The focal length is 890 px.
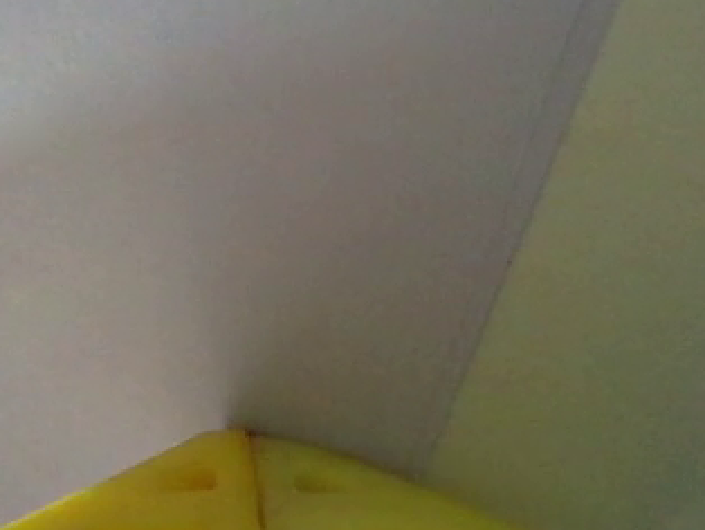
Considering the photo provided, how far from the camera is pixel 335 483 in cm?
8.2

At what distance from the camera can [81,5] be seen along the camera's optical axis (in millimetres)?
64

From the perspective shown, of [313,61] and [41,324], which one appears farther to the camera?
[41,324]

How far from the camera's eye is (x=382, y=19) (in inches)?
2.21

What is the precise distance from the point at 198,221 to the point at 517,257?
1.03 inches

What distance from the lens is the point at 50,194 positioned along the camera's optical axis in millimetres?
78

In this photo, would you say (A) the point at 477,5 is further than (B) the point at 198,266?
No

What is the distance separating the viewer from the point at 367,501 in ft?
0.258

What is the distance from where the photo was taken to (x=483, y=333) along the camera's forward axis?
0.224ft

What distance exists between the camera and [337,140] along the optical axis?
2.48 inches

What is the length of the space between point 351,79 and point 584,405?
0.097 feet

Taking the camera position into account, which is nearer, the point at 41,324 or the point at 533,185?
the point at 533,185

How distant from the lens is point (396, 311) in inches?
2.77

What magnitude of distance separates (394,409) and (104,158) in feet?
0.106

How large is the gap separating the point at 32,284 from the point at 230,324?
0.90 inches

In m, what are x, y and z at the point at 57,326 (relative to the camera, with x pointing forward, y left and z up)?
(0.089, 0.030, -0.006)

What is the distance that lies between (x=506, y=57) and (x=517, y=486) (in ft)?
0.123

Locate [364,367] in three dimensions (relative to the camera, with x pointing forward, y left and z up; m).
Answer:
(0.075, -0.001, -0.008)

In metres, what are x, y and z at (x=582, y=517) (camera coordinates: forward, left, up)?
(0.075, -0.018, -0.020)

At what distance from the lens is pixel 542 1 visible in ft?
0.170
